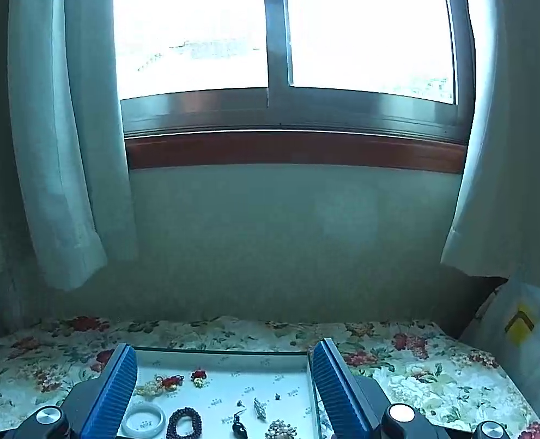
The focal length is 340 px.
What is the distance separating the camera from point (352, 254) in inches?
30.27

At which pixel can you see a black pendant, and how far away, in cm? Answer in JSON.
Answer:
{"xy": [241, 430], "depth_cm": 40.3}

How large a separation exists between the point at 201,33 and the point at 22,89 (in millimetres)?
471

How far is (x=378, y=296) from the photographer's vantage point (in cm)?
79.7

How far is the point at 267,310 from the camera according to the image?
2.605 ft

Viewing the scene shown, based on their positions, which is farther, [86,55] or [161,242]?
[161,242]

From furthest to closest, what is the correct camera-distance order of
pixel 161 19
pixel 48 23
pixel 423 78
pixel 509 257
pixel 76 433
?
1. pixel 423 78
2. pixel 161 19
3. pixel 509 257
4. pixel 48 23
5. pixel 76 433

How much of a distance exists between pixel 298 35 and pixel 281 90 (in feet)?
0.539

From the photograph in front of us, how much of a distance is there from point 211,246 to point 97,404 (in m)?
0.683

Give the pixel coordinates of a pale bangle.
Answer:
(143, 419)

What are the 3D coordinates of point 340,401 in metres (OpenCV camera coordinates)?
(0.022, 0.051, 0.085)

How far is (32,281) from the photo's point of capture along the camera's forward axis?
735mm

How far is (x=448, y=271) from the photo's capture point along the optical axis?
793 mm

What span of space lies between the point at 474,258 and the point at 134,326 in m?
0.766

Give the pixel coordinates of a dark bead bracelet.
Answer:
[184, 425]

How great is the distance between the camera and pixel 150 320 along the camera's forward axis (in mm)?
727

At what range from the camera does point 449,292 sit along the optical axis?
2.650 ft

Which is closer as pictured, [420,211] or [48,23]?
[48,23]

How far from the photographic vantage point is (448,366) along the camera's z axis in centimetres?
54.2

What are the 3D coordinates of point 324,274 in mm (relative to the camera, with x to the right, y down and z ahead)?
(130, 126, 777)
